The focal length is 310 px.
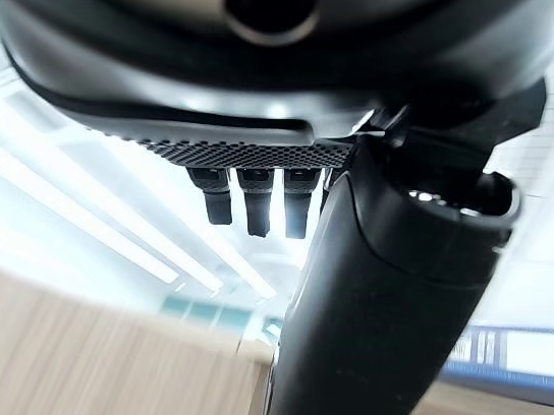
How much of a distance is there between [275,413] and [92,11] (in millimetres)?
90

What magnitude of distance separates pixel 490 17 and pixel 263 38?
3.1 centimetres

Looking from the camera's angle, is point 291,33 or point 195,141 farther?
point 195,141

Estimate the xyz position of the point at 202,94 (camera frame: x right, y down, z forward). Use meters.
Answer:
(-0.012, -0.019, 0.053)

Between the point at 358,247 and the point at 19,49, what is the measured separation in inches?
2.46

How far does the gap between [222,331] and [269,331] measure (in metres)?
0.059

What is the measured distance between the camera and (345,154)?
0.086 m

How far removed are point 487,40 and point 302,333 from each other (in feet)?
0.200

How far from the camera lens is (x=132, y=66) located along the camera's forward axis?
0.161 feet

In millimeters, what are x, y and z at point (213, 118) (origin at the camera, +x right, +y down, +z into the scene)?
(-12, -17, 60)

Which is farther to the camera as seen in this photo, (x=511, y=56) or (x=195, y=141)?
(x=195, y=141)

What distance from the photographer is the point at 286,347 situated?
74mm

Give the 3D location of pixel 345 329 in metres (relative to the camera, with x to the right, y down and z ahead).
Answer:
(0.014, 0.024, 0.060)

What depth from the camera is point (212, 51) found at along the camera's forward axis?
0.048m

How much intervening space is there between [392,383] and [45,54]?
8.5 centimetres

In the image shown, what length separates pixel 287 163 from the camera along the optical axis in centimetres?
9.8

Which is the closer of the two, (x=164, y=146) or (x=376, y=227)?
(x=376, y=227)

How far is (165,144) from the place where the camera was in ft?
0.248

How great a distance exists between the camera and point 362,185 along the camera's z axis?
0.058 meters

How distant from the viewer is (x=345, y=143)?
0.263 feet

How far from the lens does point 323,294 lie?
0.204 ft
